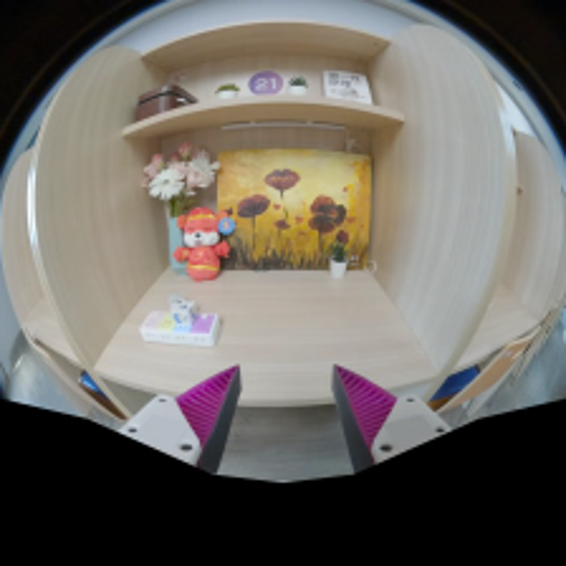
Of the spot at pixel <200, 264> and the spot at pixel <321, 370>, the spot at pixel <200, 264> is higher.
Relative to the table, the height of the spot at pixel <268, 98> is 51.6 centimeters.
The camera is 33.6 centimeters above the table.
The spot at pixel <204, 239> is 13.9 centimeters above the table.
